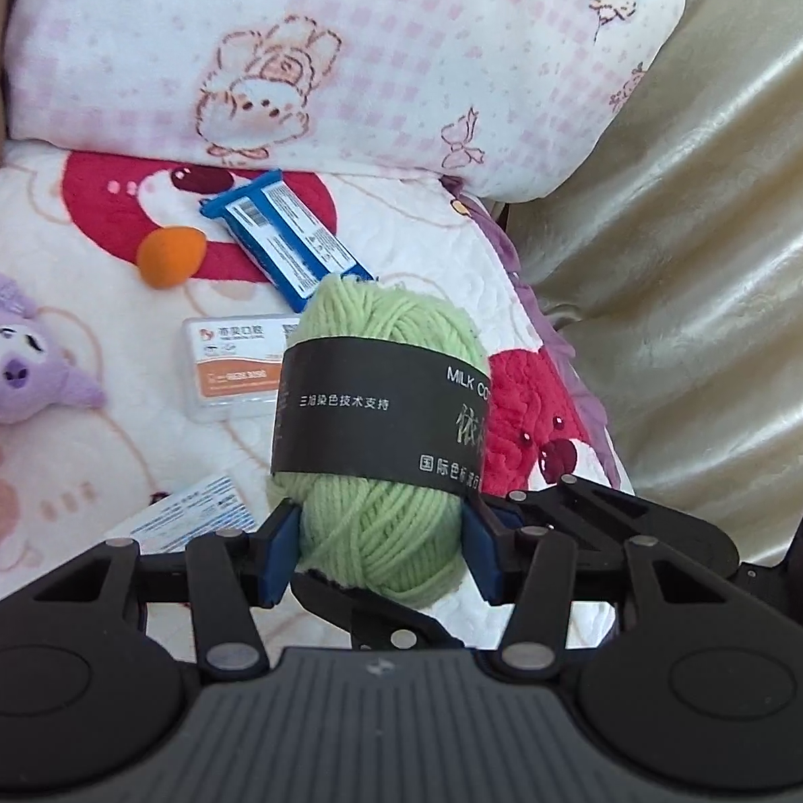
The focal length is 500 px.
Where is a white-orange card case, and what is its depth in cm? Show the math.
Location: (232, 369)
Opposite edges: (239, 317), (245, 416)
Span in pixels = sqrt((245 - 239)^2 + (416 - 317)^2) = 99 px
Real span: about 6.0 cm
Distance from the camera = focal length * real span / span in pixels = 500 * 6.0 / 99 = 30.3 cm
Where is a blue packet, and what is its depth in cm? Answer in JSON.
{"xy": [279, 241], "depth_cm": 34.8}
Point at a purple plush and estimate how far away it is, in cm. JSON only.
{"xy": [3, 356], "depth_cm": 20.6}
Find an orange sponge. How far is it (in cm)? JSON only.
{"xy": [168, 256], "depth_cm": 28.9}
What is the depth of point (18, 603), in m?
0.061
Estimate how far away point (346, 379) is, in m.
0.139
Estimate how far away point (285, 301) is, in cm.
35.4
